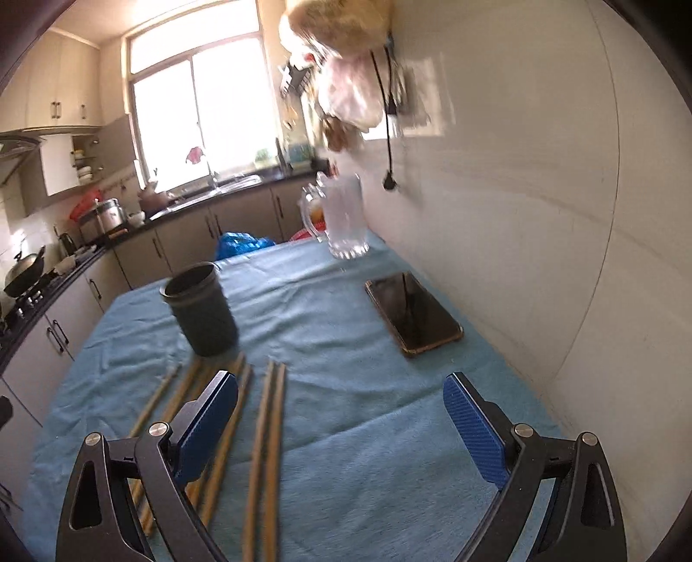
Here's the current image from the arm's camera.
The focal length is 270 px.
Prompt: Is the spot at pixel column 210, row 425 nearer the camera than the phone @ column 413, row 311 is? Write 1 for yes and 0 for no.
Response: 1

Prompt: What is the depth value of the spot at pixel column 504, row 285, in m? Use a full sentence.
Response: From the lens, the spot at pixel column 504, row 285 is about 0.383m away.

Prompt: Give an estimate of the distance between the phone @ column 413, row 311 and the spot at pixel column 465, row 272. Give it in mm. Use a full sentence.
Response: Measured in 3D, the distance from the phone @ column 413, row 311 to the spot at pixel column 465, row 272 is 232mm.

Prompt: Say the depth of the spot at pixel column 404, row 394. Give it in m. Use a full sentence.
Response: From the viewpoint of this photo, the spot at pixel column 404, row 394 is 0.243m away.

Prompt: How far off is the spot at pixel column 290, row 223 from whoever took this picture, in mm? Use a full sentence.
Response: The distance between the lens and the spot at pixel column 290, row 223 is 1461mm.

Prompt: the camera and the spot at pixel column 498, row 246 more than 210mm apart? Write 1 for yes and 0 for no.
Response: 1

